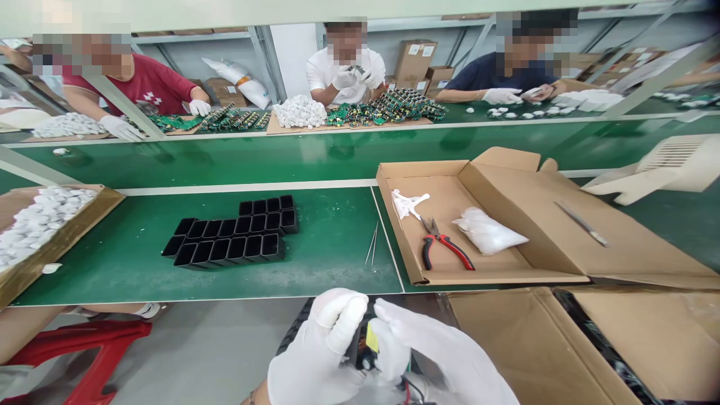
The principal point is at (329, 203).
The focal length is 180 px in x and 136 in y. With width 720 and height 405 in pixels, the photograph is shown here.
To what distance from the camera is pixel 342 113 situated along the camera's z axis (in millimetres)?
821

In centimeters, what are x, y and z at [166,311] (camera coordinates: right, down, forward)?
(-85.8, 75.2, 94.0)

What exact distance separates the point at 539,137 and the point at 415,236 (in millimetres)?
1505

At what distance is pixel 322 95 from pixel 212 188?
80.4 cm

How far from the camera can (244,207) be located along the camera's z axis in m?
0.43

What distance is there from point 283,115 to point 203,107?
410 millimetres

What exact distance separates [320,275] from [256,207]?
0.24 metres

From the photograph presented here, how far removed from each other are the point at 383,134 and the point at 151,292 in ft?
3.60

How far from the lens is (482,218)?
1.230 ft

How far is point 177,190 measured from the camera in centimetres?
57.2

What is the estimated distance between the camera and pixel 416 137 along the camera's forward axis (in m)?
1.12

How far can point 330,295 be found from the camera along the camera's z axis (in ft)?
0.65

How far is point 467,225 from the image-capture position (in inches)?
15.07

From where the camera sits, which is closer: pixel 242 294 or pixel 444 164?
pixel 242 294

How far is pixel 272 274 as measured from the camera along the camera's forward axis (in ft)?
1.19

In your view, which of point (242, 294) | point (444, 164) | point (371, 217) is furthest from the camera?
point (444, 164)

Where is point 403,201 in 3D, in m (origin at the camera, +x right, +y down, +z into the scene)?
(0.193, -0.005, 0.460)

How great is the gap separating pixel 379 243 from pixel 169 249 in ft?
1.43

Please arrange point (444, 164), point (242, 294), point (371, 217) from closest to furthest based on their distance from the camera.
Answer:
point (242, 294), point (371, 217), point (444, 164)

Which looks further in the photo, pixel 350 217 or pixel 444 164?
pixel 444 164

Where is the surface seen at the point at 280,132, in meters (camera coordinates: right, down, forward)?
(-0.215, -0.414, 0.787)

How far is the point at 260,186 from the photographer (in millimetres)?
570
